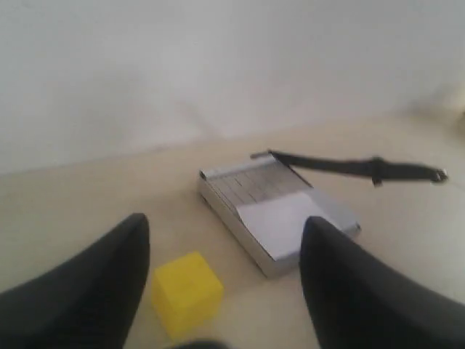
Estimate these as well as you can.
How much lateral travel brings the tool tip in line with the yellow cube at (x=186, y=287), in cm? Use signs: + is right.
-4
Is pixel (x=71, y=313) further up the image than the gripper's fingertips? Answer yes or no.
no
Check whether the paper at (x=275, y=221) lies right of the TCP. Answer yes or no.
yes
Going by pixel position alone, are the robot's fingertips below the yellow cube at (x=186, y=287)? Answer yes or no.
no
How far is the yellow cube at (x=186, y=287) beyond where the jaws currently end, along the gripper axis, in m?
0.22
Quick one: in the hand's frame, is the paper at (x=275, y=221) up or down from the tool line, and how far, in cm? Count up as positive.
-21
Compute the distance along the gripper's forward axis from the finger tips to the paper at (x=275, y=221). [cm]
38
